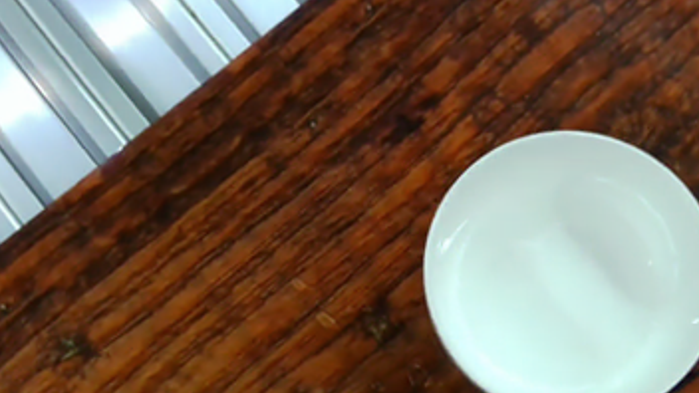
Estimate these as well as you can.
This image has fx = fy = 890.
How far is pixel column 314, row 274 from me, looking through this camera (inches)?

About 21.2 inches.

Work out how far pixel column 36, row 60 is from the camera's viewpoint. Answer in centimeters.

Maybe 58.6 centimeters.

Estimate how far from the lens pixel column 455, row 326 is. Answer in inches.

Depth: 19.3 inches.

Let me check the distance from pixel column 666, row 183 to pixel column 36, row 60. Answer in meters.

About 0.387 meters.

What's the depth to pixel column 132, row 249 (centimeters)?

55.0 centimeters from the camera.

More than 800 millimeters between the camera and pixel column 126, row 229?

no

